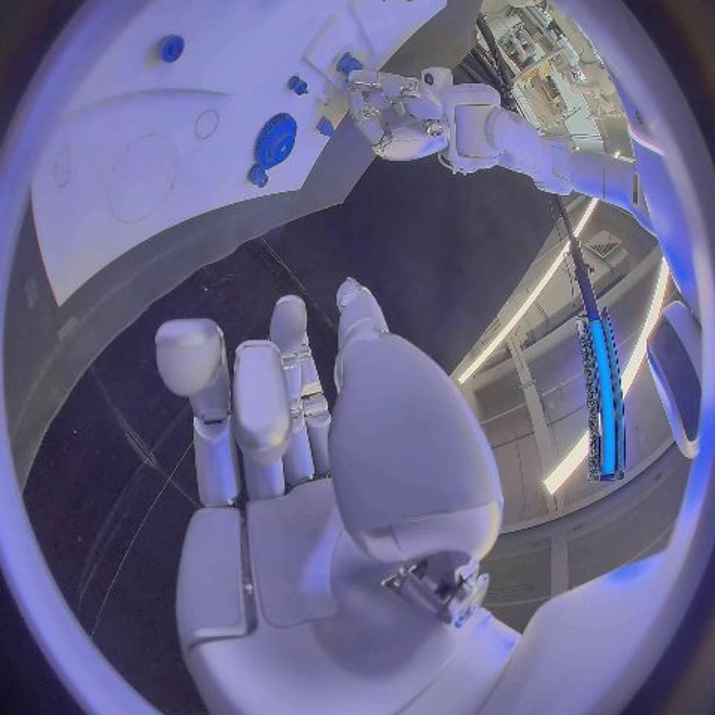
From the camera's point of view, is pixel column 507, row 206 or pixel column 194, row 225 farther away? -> My answer is pixel column 507, row 206.
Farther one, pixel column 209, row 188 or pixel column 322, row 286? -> Pixel column 322, row 286 is farther.
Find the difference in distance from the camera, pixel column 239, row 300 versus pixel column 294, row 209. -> Around 32.8 cm deeper.
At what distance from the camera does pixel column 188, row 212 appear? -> Somewhere near 13.9 cm.
